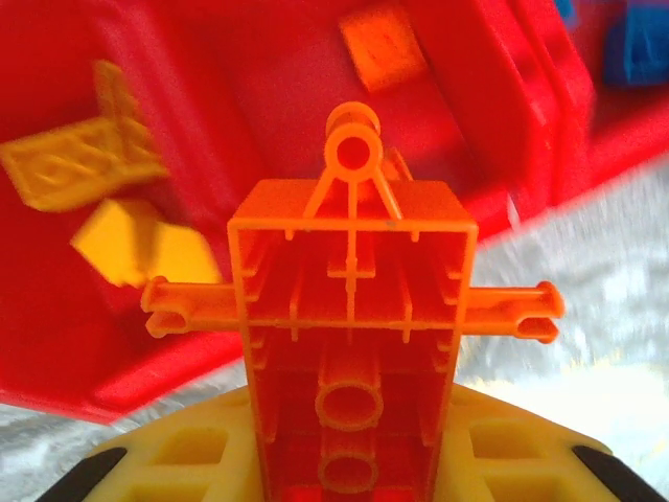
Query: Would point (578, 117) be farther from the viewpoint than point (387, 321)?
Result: Yes
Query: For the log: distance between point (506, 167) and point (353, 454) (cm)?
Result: Around 14.8cm, point to point.
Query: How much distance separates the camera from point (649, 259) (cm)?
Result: I'd say 21.0cm.
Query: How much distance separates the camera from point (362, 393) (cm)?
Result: Close to 6.2cm.
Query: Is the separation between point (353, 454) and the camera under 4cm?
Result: No
